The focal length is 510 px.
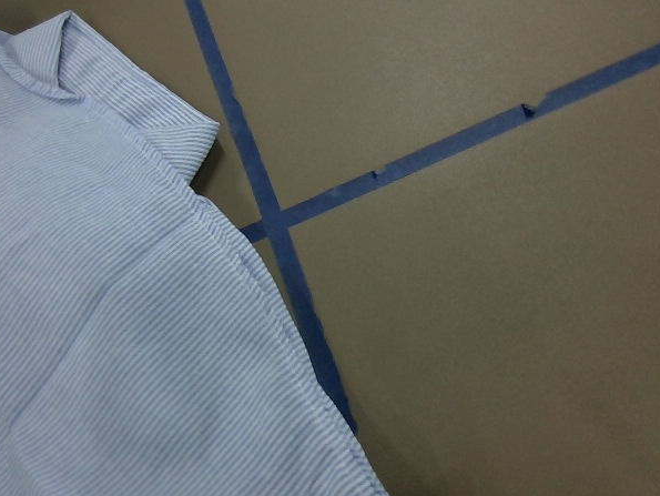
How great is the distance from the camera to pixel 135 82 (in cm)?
29.0

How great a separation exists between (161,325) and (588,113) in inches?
7.97

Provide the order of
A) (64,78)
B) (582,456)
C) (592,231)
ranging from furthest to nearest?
(64,78) > (592,231) > (582,456)

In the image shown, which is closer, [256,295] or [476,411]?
[476,411]

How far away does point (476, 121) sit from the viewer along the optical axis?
234 mm

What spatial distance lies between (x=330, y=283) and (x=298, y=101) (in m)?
0.102

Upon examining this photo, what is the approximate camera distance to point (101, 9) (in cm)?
33.0

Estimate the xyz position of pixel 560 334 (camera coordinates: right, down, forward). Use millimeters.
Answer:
(85, 32, 191)

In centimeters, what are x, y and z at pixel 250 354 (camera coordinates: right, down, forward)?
(-3.2, 4.3, 20.5)

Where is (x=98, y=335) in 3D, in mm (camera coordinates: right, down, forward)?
(-95, 36, 211)

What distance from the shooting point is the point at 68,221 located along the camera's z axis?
0.229 meters

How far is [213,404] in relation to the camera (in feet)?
0.655

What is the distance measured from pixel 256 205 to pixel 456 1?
0.483 feet

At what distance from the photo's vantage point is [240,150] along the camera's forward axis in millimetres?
259

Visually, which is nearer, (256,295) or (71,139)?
(256,295)

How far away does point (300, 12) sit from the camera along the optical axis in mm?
286

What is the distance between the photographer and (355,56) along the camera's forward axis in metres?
0.265

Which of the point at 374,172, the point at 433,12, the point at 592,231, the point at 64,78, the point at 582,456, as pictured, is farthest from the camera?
the point at 64,78

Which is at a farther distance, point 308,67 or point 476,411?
point 308,67

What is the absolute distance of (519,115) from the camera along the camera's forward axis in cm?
23.0

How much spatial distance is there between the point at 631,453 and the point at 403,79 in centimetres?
18.4

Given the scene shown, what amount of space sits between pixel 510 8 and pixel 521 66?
3.7 centimetres

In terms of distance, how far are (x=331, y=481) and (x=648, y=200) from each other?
16.2 centimetres
